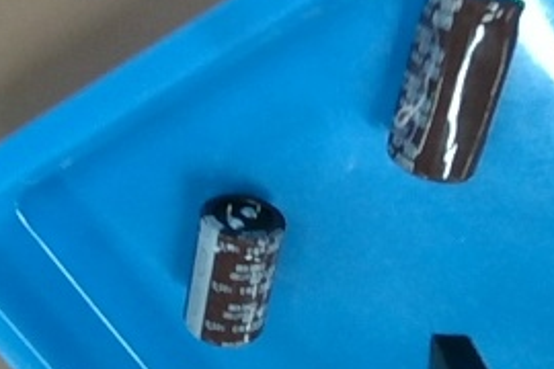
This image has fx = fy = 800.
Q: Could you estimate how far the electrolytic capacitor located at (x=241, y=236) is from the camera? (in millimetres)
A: 264 millimetres
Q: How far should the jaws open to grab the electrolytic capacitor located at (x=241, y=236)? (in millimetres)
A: 27 millimetres
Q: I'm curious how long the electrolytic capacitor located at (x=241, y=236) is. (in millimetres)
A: 53 millimetres
